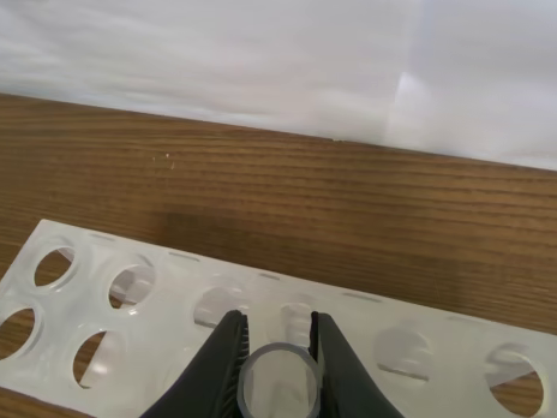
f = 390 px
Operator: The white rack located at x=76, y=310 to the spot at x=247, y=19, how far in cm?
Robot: 17.6
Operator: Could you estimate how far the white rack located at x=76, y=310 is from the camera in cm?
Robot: 12.8
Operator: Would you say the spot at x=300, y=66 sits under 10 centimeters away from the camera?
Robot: no
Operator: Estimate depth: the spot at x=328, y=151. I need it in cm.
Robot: 27.4
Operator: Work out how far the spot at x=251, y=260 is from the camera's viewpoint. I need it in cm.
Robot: 23.2
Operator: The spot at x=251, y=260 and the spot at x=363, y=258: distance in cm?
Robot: 6.5
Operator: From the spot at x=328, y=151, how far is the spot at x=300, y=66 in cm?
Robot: 6.2
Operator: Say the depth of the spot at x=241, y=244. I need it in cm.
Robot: 23.8
